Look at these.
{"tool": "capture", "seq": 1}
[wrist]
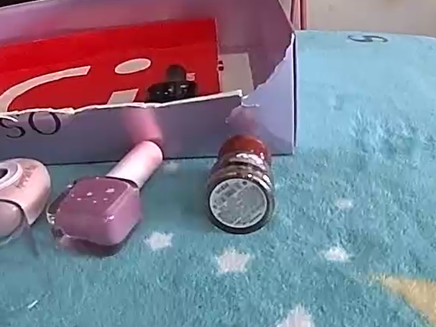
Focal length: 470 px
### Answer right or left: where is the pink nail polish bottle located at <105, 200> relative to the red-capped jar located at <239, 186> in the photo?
Left.

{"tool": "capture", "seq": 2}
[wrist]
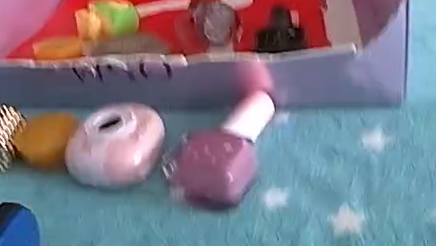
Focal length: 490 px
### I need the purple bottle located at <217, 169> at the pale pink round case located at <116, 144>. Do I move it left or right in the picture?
Left.

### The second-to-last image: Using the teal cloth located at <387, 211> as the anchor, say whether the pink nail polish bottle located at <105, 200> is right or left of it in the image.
Left.

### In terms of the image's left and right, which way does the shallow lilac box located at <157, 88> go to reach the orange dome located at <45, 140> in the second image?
Left.

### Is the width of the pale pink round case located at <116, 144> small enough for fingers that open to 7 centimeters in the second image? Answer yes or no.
Yes.

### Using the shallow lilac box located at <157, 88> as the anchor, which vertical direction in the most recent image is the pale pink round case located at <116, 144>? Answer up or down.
Down.

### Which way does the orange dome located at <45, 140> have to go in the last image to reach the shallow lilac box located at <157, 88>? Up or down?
Up.

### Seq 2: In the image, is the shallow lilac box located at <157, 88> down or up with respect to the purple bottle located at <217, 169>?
Up.

